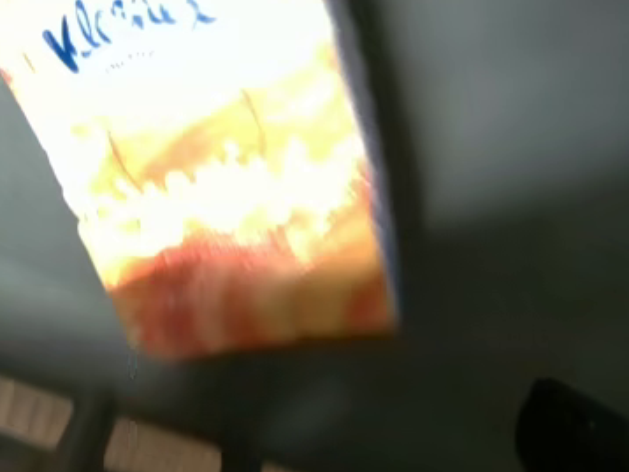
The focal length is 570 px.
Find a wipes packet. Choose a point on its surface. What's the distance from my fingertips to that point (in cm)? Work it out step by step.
Where the fingertips would meet: pixel (237, 409), depth ≈ 9.5 cm
Wipes packet: pixel (166, 39), depth ≈ 8.9 cm
Ahead = object depth - fingertip depth = 8.9 - 9.5 = -0.6 cm
Right of the fingertips ≈ -1.1 cm
Down from the fingertips ≈ -6.0 cm
Distance = sqrt(ahead^2 + right^2 + down^2) = sqrt((-0.6)^2 + (-1.1)^2 + (-6.0)^2) = 6.1 cm
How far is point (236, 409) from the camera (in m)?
0.136
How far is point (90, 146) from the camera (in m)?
0.097
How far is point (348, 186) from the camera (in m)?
0.096
